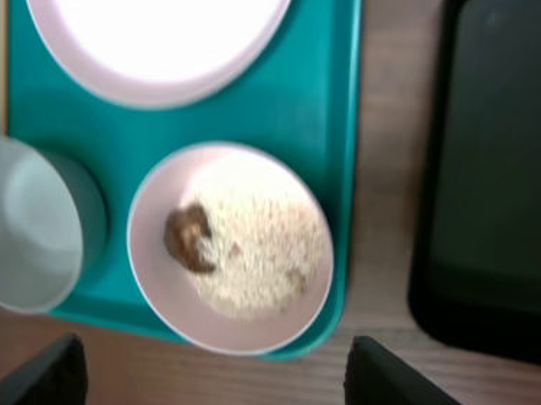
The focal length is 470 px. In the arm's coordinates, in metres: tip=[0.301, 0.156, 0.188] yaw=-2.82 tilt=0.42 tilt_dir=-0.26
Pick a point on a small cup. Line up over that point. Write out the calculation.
Small cup: pixel (23, 198)
Going straight down, the gripper lands at: (332, 188)
Gap right in the image ≈ -0.230 m
Gap up in the image ≈ -0.026 m
Image right, in the arm's axes = (cos(yaw), sin(yaw)) = (cos(-2.82), sin(-2.82)) = (-0.949, -0.316)
Image up, in the arm's axes = (-sin(yaw), cos(yaw)) = (0.316, -0.949)
Move = gap right × image right + gap up × image up = -0.230 × (-0.949, -0.316) + (-0.026) × (0.316, -0.949) = (0.210, 0.097) m
Goal = tip + move = (0.301, 0.156) + (0.210, 0.097) = (0.511, 0.253) m
Length of the move = √(0.210² + 0.097²) = 0.231 m
Lined up before the move (within 0.02 m)? 0.231 ≥ 0.02, so no
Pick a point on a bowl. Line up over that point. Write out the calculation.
Bowl: pixel (232, 336)
Going straight down, the gripper lands at: (332, 188)
Gap right in the image ≈ -0.048 m
Gap up in the image ≈ -0.087 m
Image right, in the arm's axes = (cos(yaw), sin(yaw)) = (cos(-2.82), sin(-2.82)) = (-0.949, -0.316)
Image up, in the arm's axes = (-sin(yaw), cos(yaw)) = (0.316, -0.949)
Move = gap right × image right + gap up × image up = -0.048 × (-0.949, -0.316) + (-0.087) × (0.316, -0.949) = (0.018, 0.098) m
Goal = tip + move = (0.301, 0.156) + (0.018, 0.098) = (0.319, 0.254) m
Length of the move = √(0.018² + 0.098²) = 0.100 m
Lined up before the move (within 0.02 m)? 0.100 ≥ 0.02, so no
